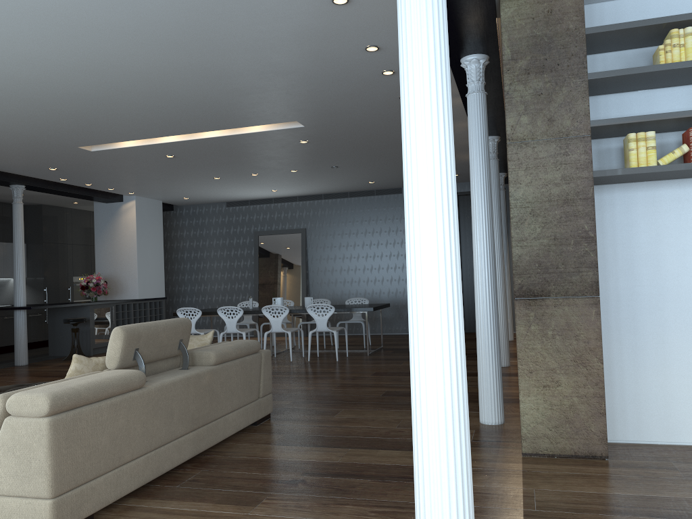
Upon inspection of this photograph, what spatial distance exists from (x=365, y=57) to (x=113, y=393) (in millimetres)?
3290

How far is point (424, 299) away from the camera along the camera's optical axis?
1.85 m

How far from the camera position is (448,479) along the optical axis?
1.82 m

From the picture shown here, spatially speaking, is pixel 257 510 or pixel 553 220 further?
pixel 553 220

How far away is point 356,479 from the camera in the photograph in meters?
3.50

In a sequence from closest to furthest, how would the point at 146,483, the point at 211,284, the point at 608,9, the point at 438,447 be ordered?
the point at 438,447 → the point at 146,483 → the point at 608,9 → the point at 211,284

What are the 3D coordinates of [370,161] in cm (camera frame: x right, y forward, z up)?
(39, 937, 154)

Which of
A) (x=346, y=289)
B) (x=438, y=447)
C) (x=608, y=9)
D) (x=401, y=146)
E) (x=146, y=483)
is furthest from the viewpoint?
(x=346, y=289)

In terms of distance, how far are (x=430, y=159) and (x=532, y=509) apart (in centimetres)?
201

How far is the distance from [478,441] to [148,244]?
962 cm

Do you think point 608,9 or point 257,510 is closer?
point 257,510

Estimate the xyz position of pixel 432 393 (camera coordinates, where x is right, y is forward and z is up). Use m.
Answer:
(0.27, 1.83, -0.41)

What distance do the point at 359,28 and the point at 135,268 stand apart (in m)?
8.84

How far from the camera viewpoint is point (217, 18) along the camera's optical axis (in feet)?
13.5

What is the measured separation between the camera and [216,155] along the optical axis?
8.53 metres

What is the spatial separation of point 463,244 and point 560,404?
839 cm

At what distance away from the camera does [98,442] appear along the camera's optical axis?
3050 mm

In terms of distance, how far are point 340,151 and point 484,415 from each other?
4938 millimetres

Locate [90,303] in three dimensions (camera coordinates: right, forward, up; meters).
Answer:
(-4.49, 10.52, -0.77)

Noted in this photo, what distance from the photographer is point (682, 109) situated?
13.0 feet

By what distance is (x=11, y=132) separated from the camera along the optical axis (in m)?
6.83

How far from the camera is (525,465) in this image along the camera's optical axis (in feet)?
11.9

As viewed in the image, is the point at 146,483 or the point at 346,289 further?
the point at 346,289
